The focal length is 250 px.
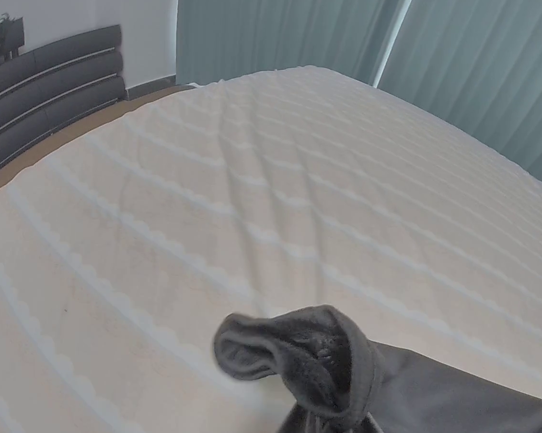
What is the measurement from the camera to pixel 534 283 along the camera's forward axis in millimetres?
278

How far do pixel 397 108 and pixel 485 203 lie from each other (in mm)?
554

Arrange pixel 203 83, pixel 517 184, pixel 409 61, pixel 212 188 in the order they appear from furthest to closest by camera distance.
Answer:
pixel 203 83
pixel 409 61
pixel 517 184
pixel 212 188

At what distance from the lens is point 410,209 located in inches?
14.47

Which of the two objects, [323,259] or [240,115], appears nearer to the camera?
[323,259]

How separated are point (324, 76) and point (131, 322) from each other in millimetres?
1096

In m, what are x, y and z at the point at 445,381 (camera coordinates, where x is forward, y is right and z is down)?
(0.158, 0.158, 0.150)

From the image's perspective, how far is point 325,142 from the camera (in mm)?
492

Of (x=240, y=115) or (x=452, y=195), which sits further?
(x=240, y=115)

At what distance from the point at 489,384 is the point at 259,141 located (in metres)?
0.488

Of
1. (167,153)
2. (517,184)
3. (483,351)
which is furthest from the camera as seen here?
(517,184)

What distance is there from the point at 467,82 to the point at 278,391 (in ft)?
5.310

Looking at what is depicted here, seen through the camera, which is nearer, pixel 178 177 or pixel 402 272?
pixel 402 272

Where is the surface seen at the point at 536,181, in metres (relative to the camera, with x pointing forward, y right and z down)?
(0.745, 1.169, -0.239)

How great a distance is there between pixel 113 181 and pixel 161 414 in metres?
0.303

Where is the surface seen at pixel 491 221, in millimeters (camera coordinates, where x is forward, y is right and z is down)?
(392, 449, -11)

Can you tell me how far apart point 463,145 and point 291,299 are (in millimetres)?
926

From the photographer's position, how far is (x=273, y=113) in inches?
22.35

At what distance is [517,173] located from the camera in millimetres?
714

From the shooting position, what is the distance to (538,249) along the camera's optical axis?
0.359m

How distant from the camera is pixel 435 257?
0.293 m

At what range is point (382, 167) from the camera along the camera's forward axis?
0.457 m

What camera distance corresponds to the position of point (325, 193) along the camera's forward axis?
362 millimetres
